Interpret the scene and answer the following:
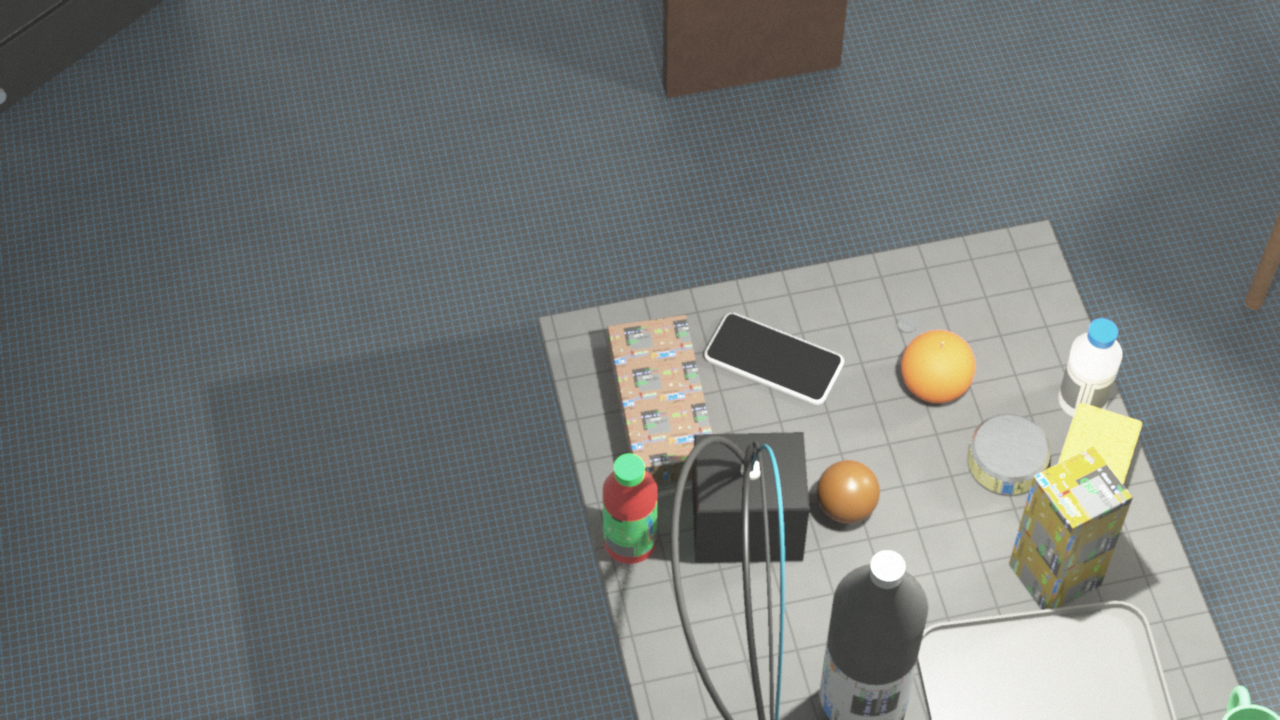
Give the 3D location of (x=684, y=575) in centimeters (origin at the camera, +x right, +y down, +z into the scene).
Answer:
(4.6, 22.5, 236.3)

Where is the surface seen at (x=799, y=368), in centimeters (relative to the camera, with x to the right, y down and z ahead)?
(17.6, 0.9, 249.3)

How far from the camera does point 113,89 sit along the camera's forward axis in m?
3.821

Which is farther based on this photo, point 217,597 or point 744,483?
point 217,597

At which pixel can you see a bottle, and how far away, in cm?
(872, 642), 205.8 cm

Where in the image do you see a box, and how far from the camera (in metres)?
[1069,529], 2.189 metres

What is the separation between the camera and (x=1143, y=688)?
7.505 feet

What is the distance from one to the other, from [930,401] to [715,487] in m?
0.299

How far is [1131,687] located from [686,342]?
59.7cm

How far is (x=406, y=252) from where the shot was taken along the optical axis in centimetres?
363.3

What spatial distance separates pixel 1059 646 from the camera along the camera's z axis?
2.313 meters

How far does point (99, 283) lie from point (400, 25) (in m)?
0.703

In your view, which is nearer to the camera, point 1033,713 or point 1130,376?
point 1033,713

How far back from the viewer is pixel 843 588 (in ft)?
6.815

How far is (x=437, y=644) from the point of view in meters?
3.253

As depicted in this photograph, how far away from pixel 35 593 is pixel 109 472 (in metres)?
0.220

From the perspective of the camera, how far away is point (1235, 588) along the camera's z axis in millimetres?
3298

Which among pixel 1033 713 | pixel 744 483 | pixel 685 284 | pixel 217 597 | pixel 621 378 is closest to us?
pixel 744 483

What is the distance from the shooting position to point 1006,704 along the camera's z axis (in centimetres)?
227.8
